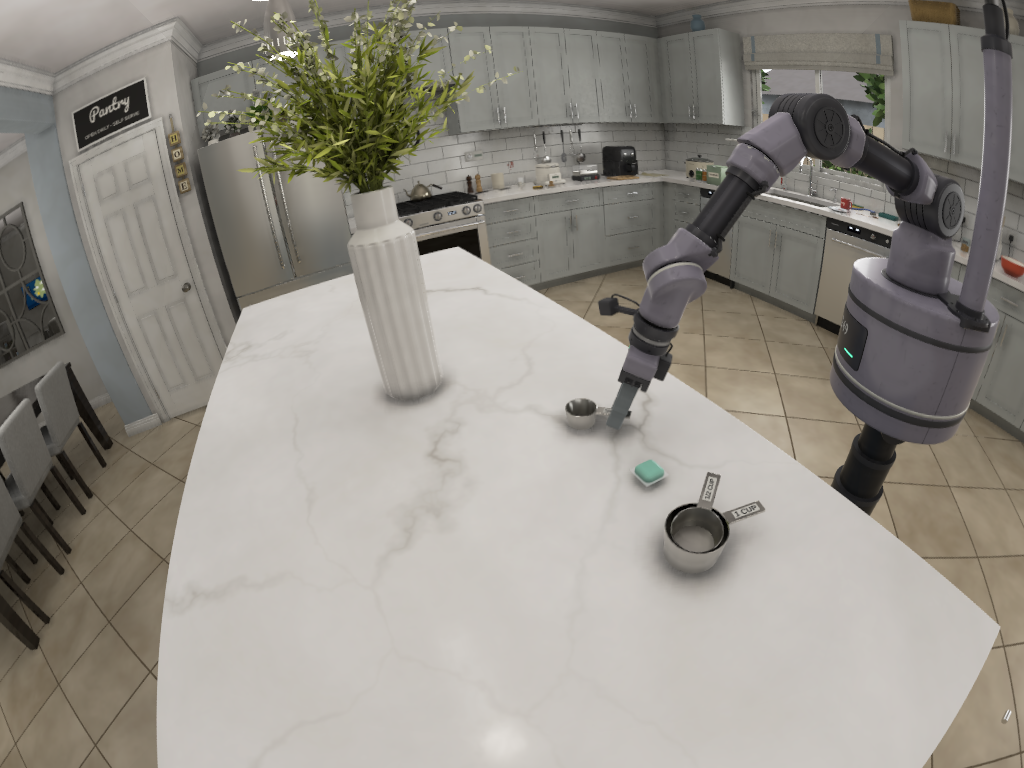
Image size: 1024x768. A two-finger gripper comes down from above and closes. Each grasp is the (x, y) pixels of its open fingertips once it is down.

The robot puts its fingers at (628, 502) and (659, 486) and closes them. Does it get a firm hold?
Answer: No

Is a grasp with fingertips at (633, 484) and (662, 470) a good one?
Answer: Yes

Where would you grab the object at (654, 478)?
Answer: [[629, 472], [663, 485]]

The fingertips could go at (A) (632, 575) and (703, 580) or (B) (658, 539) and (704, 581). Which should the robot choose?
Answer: B

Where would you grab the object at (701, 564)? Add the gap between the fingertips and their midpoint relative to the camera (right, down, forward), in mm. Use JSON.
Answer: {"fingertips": [[655, 554], [720, 570]], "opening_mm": 86, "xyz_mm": [215, 219, 490]}

